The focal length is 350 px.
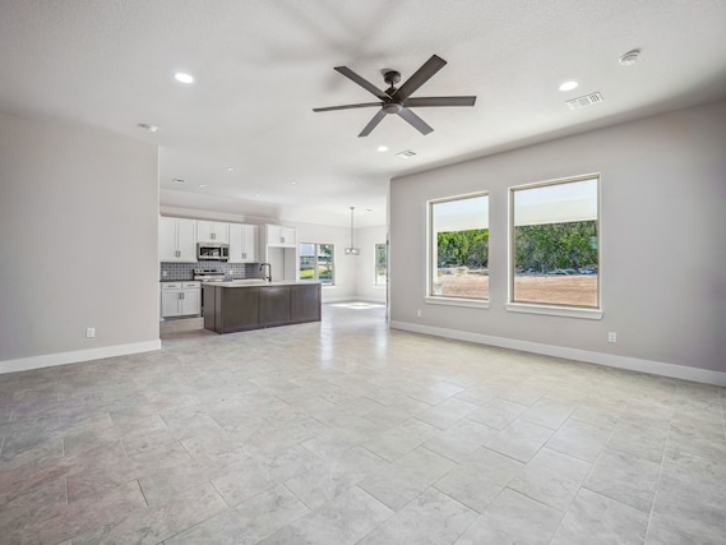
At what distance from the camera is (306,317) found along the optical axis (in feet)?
25.1

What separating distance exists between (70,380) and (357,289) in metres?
9.41

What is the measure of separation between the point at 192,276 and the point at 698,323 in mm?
9286

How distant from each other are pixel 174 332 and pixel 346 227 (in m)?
7.03

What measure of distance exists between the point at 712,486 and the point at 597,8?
302cm

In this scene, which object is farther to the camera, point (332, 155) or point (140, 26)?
point (332, 155)

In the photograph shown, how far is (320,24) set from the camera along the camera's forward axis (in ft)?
8.31

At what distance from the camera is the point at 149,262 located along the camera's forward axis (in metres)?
4.98

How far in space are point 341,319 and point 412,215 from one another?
298 cm

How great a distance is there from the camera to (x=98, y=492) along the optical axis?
1.88 m

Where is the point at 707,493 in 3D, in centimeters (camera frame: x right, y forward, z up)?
(187, 190, -120)

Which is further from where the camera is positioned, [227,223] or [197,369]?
[227,223]

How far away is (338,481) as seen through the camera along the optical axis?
6.47ft

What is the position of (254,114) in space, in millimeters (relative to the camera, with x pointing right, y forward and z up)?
(-1246, 4021, 1817)

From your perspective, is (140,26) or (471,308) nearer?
(140,26)

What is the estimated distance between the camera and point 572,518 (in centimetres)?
169

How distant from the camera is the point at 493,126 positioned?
4333 millimetres

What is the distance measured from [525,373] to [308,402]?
2.48m

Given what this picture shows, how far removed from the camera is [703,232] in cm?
371

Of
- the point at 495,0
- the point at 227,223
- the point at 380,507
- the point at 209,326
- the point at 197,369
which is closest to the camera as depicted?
the point at 380,507

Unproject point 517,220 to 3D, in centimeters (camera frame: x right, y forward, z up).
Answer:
(232, 526, 79)

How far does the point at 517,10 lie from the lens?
93.9 inches

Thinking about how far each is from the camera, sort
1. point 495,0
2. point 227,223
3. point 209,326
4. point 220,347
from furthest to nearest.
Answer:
point 227,223 → point 209,326 → point 220,347 → point 495,0
